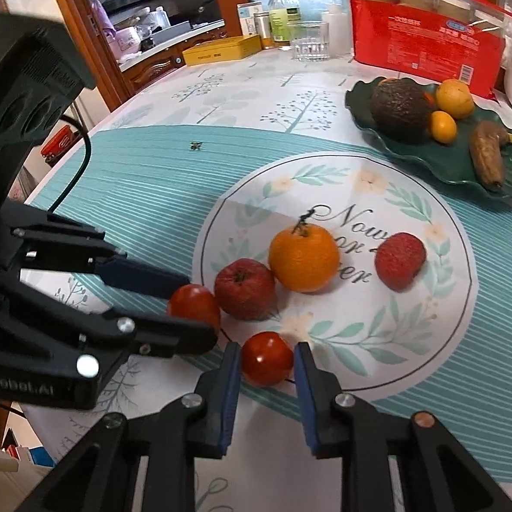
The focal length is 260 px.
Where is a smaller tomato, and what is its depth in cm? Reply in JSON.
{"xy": [267, 358], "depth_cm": 11.9}
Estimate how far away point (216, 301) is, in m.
0.144
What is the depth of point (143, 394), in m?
0.143
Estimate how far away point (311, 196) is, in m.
0.196
